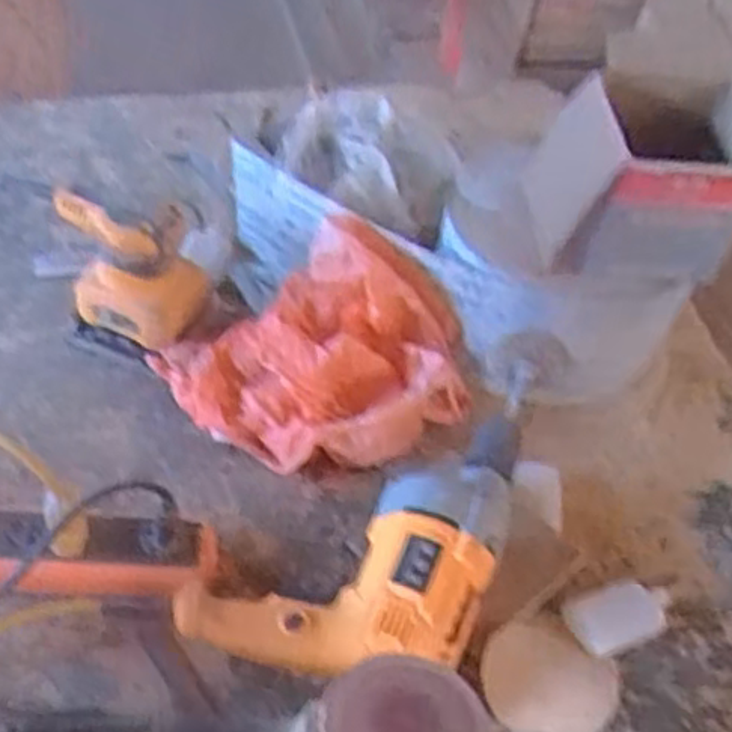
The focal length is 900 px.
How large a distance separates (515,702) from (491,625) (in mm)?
60

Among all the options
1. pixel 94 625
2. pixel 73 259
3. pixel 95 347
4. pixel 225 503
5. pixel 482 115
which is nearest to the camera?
pixel 94 625

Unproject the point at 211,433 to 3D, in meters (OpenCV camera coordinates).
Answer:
(-0.131, 0.058, 0.749)

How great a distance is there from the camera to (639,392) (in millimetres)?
842

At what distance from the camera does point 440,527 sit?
62.5 centimetres

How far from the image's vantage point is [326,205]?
84.3cm

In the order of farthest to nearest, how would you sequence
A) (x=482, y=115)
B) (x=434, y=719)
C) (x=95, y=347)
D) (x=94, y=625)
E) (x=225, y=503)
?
1. (x=482, y=115)
2. (x=95, y=347)
3. (x=225, y=503)
4. (x=94, y=625)
5. (x=434, y=719)

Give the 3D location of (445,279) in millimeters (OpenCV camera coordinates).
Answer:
(60, -64, 787)

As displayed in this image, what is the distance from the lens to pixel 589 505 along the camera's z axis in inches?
30.16

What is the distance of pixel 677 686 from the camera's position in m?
0.648

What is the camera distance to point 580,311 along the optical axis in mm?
794

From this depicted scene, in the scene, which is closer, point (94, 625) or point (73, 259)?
point (94, 625)

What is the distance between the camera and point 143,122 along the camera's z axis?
1070mm

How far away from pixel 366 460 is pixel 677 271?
0.285 meters

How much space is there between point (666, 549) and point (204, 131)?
2.136 ft

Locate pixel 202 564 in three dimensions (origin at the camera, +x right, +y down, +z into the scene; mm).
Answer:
(-124, 149, 654)

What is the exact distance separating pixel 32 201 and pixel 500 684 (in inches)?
27.19

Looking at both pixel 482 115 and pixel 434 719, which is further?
pixel 482 115

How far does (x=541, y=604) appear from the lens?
0.672m

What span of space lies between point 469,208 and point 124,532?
0.445 meters

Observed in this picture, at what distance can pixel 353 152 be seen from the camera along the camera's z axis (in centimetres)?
94.0

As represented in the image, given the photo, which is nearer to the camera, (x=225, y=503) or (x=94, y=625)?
(x=94, y=625)

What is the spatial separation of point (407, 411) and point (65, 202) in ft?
1.111
